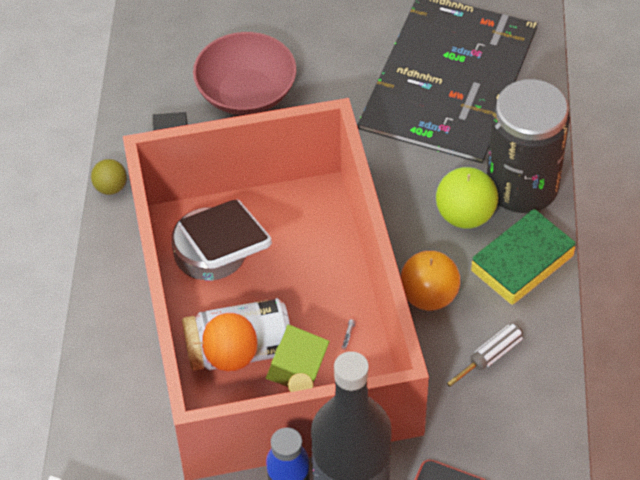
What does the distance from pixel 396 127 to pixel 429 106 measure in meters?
0.05

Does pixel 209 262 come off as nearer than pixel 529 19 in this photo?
Yes

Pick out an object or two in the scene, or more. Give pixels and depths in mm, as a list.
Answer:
- bottle (351, 428): 1558 mm
- screwdriver (492, 350): 1846 mm

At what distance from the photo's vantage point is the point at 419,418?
5.828ft

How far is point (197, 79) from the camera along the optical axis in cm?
206.3

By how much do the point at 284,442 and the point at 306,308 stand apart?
272 millimetres

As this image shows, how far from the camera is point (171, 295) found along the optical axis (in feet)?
6.29

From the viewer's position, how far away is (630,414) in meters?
2.52

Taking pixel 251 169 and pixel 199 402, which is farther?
pixel 251 169

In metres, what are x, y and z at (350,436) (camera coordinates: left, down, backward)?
(-0.028, 0.182, -1.563)

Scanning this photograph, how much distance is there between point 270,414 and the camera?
170.6cm

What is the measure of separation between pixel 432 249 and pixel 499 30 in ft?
1.14

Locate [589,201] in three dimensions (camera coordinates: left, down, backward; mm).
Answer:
(-439, -63, -2750)

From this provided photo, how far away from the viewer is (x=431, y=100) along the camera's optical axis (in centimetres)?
207.1

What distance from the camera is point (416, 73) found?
6.881 ft

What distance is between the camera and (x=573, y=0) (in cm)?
301.3

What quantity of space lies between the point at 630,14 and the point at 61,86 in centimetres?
100.7

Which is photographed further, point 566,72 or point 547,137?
point 566,72
